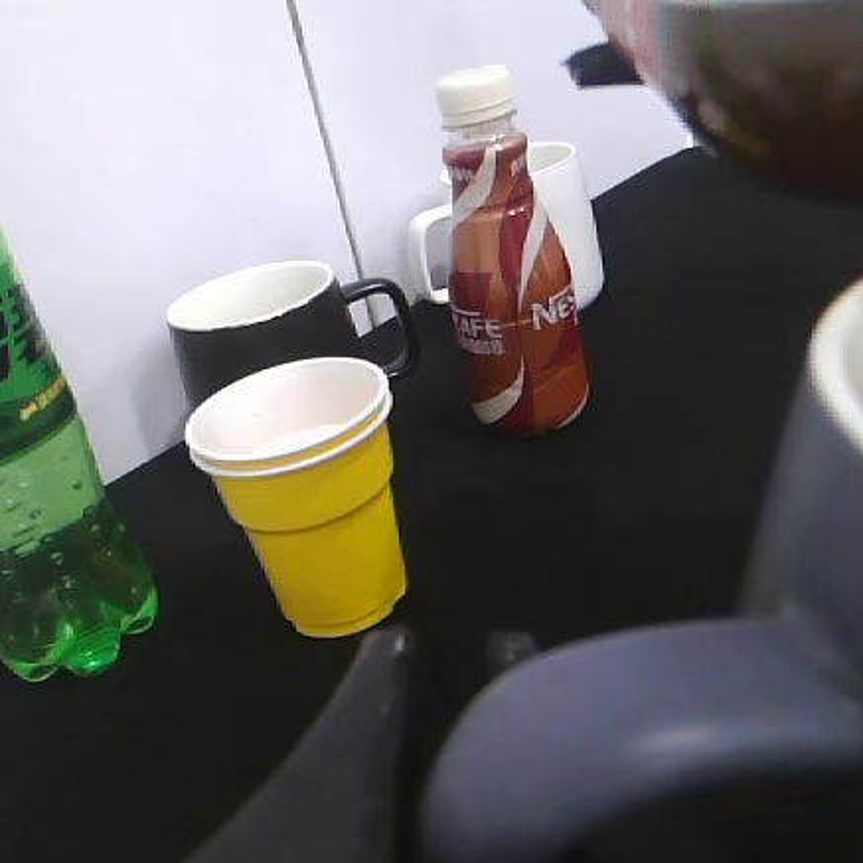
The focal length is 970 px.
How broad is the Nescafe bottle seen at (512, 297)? 4.7 cm.
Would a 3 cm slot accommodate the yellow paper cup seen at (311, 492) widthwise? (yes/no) No.
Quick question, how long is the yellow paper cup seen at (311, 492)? 9.8 cm.
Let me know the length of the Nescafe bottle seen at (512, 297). 15.8 cm.
